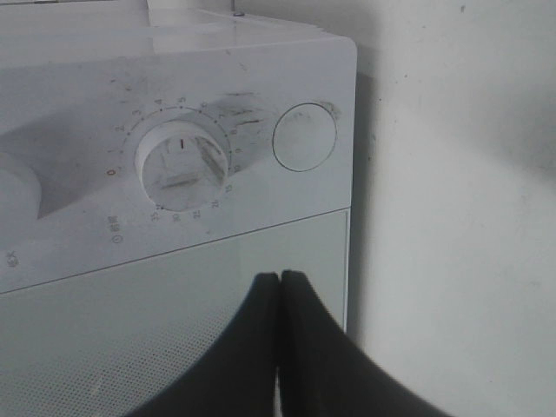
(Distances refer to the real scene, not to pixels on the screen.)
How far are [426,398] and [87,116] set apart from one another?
228 mm

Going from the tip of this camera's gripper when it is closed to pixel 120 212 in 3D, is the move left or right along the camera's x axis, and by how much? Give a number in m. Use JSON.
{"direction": "left", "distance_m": 0.071}

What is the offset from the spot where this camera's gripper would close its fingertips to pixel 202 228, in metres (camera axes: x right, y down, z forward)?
(-0.038, -0.013, 0.095)

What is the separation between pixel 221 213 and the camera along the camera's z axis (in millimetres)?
216

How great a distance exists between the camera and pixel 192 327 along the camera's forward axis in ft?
0.782

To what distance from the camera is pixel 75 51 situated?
180 mm

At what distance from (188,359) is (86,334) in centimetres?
5.9

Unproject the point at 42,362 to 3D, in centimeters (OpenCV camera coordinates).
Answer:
(-11.3, 8.2, 21.0)

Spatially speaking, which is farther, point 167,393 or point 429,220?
point 429,220

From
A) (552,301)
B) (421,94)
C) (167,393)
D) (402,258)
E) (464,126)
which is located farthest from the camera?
(402,258)

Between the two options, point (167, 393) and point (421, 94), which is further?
point (421, 94)

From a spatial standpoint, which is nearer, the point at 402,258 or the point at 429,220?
the point at 429,220

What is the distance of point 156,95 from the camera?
182mm

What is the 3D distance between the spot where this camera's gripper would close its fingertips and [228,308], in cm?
13.0

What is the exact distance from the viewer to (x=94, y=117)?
17.6cm

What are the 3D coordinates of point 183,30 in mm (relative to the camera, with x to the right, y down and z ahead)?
(-53, -91, 246)

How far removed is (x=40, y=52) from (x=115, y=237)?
0.083 meters

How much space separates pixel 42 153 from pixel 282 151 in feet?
0.344

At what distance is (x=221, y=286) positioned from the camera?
0.235 metres

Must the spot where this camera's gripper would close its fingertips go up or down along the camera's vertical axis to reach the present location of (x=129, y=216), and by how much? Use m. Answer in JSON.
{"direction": "up", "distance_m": 0.020}

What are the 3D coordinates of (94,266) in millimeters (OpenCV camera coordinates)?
(-84, 34, 201)

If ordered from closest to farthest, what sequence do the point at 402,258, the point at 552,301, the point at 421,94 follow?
1. the point at 552,301
2. the point at 421,94
3. the point at 402,258

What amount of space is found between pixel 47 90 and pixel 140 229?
0.071m

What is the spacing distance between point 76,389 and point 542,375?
0.702 ft

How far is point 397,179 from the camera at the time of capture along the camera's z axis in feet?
0.761

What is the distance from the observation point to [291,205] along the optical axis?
0.231 meters

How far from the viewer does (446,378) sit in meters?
0.226
